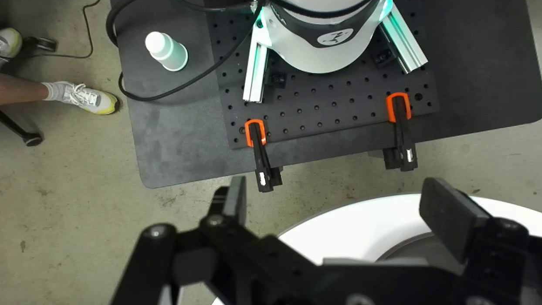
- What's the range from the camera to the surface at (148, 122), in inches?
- 20.7 in.
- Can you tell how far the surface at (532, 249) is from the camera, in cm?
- 11.2 cm.
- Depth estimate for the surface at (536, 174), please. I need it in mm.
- 1188 mm.
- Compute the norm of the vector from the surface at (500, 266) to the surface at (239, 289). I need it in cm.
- 7.5 cm.
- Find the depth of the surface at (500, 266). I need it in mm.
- 88 mm.
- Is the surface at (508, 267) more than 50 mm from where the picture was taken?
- Yes.
